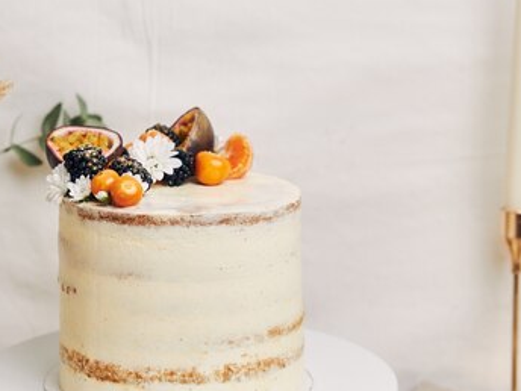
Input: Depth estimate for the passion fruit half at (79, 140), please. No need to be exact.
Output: It's 1.2 metres away.
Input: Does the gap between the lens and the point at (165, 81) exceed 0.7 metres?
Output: Yes.
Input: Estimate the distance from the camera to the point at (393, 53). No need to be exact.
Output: The camera is 1.3 metres from the point at (393, 53).
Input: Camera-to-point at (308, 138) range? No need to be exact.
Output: Roughly 1.4 metres from the viewpoint.
